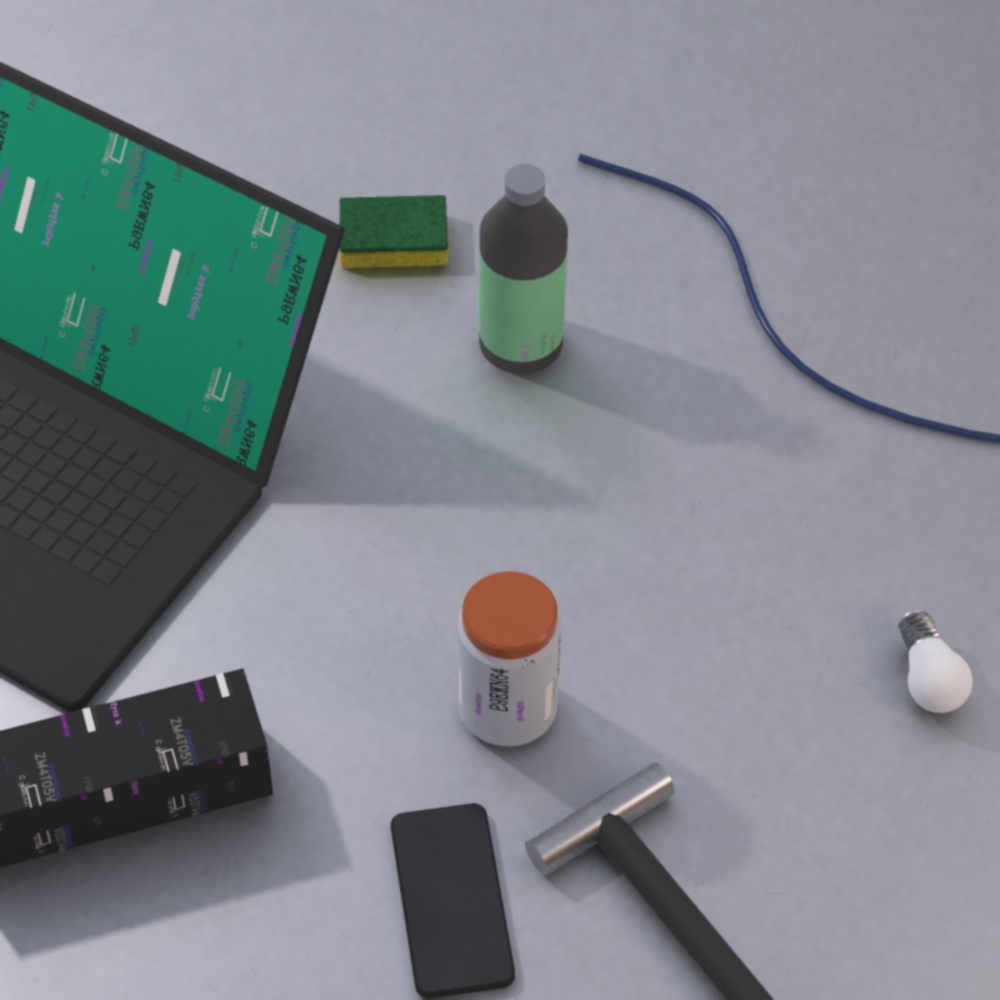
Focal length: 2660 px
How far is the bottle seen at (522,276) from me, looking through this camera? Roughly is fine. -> 7 ft
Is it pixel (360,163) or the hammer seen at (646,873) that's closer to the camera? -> The hammer seen at (646,873)
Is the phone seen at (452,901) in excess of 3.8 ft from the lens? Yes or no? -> Yes
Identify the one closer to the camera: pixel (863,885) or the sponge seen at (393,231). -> Pixel (863,885)
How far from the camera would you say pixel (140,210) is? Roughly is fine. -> 7 ft
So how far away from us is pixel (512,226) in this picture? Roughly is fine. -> 7 ft
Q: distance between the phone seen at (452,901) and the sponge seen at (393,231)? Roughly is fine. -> 2 ft
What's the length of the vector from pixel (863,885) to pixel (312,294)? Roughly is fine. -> 2 ft
